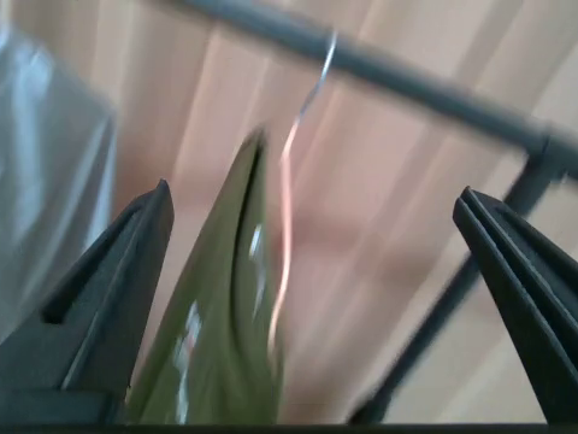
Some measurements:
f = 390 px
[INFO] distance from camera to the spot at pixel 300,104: 18.6 inches
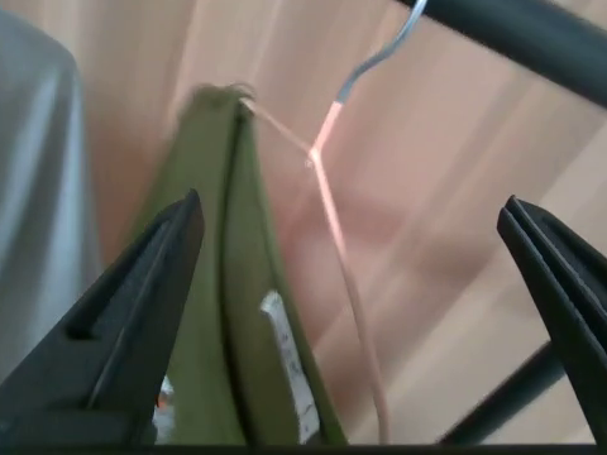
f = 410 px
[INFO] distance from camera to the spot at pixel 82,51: 13.8 inches
